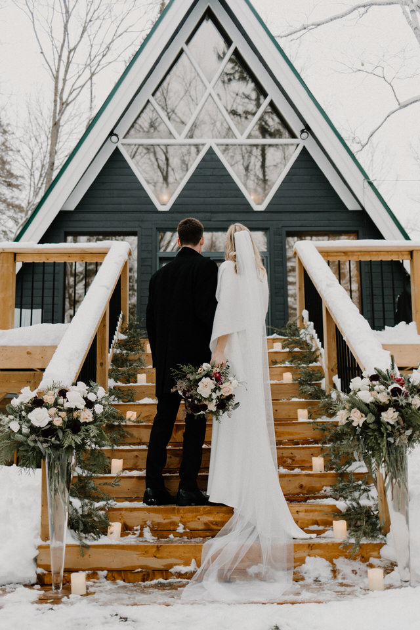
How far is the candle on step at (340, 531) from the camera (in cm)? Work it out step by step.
Opposite edges: (339, 520), (339, 540)
True size ≈ 11.7 cm
Apparent size = 540 - 520 = 20 px
Focal length ≈ 570 px
Distance from the camera = focal length × true size / apparent size = 570 × 11.7 / 20 = 333.4 cm
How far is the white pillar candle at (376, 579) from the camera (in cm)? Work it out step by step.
Opposite edges: (375, 568), (375, 590)
True size ≈ 11.1 cm
Apparent size = 590 - 568 = 22 px
Distance from the camera = focal length × true size / apparent size = 570 × 11.1 / 22 = 287.6 cm
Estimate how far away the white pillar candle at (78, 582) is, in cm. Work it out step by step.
Opposite edges: (79, 571), (79, 595)
True size ≈ 11.6 cm
Apparent size = 595 - 571 = 24 px
Distance from the camera = focal length × true size / apparent size = 570 × 11.6 / 24 = 275.5 cm
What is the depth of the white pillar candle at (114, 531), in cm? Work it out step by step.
Opposite edges: (115, 522), (115, 540)
True size ≈ 10.5 cm
Apparent size = 540 - 522 = 18 px
Distance from the camera = focal length × true size / apparent size = 570 × 10.5 / 18 = 332.5 cm
